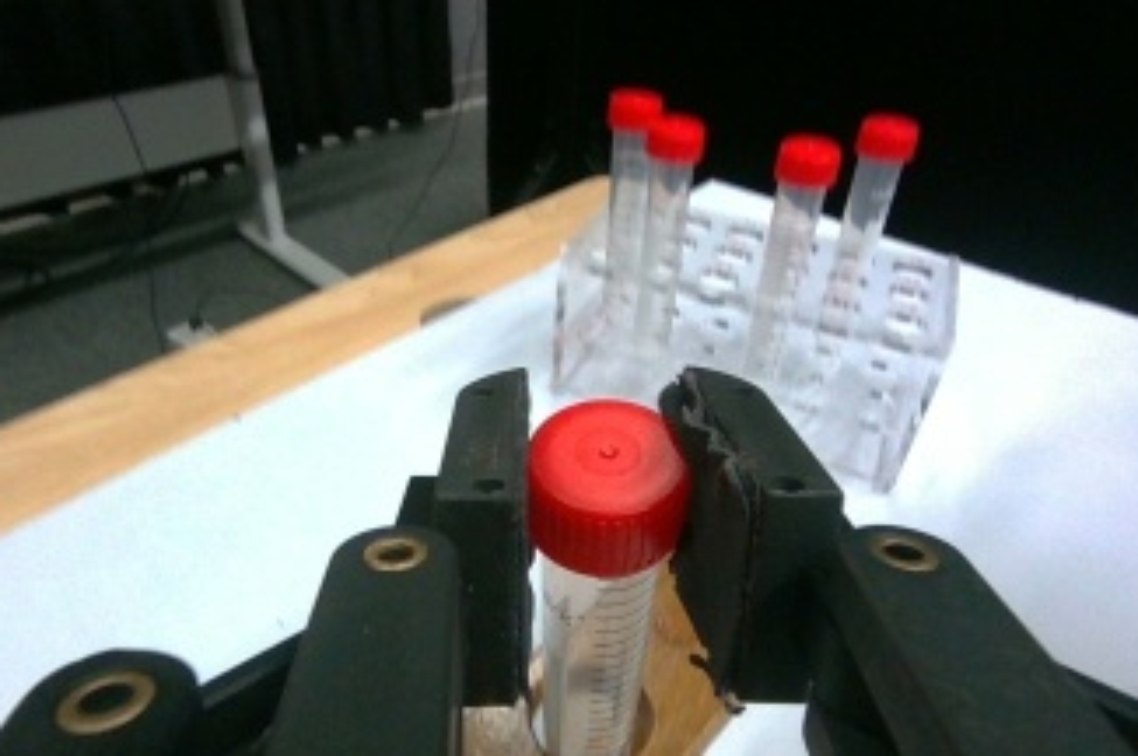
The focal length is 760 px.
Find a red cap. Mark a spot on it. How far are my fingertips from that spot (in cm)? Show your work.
Where the fingertips would meet: at (597, 461), depth ≈ 11.4 cm
Red cap: at (607, 470), depth ≈ 8.2 cm
Ahead = object depth - fingertip depth = 8.2 - 11.4 = -3.2 cm
Right of the fingertips ≈ -0.2 cm
Down from the fingertips ≈ -0.1 cm
Distance = √(ahead² + right² + down²) = √((-3.2)² + (-0.2)² + (-0.1)²) = 3.2 cm
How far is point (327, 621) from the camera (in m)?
0.060
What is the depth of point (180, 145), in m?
1.559
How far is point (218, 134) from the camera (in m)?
1.603
